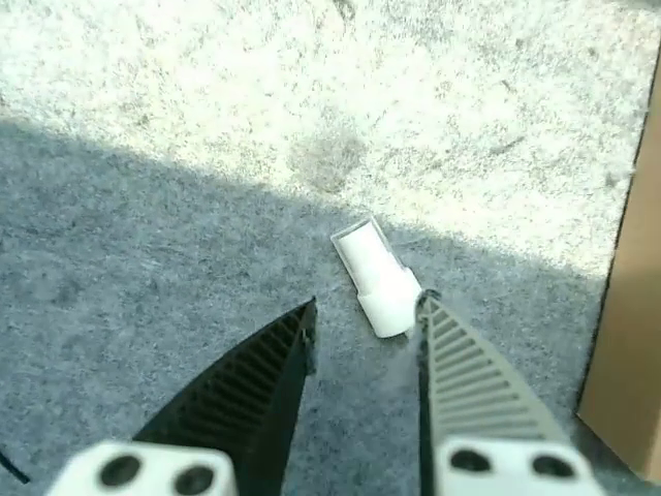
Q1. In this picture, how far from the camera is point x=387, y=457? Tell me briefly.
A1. The distance between the lens and point x=387, y=457 is 19.0 centimeters.

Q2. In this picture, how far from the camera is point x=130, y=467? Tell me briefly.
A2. The distance between the lens and point x=130, y=467 is 7.5 centimeters.

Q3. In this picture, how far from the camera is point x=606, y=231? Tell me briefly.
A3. The distance between the lens and point x=606, y=231 is 17.5 centimeters.

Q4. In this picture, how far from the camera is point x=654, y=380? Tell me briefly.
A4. The distance between the lens and point x=654, y=380 is 15.2 centimeters.

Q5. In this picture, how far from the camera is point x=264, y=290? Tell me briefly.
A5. The distance between the lens and point x=264, y=290 is 18.1 centimeters.

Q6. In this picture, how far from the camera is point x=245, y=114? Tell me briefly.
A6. The distance between the lens and point x=245, y=114 is 17.2 centimeters.

